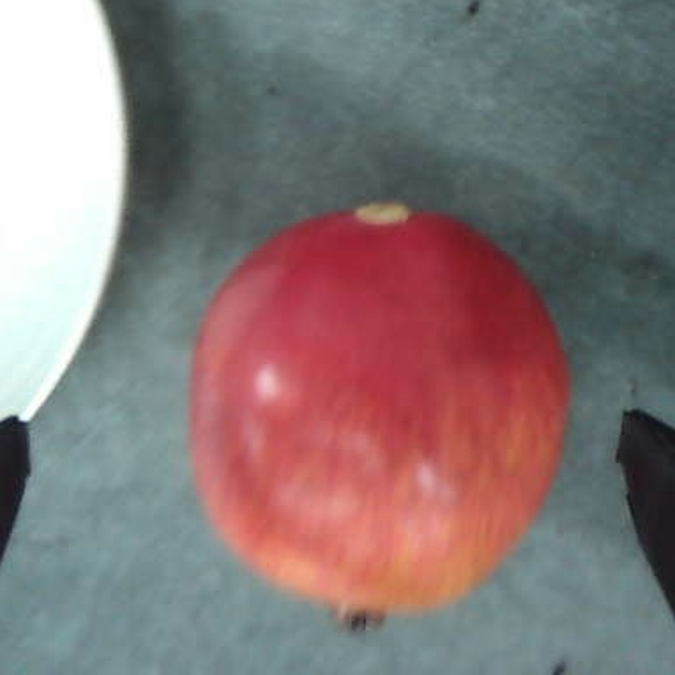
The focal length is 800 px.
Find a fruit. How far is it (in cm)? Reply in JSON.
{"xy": [382, 373], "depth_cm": 13.7}
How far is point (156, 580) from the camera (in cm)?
22.0
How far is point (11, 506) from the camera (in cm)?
11.0
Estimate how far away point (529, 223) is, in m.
0.201
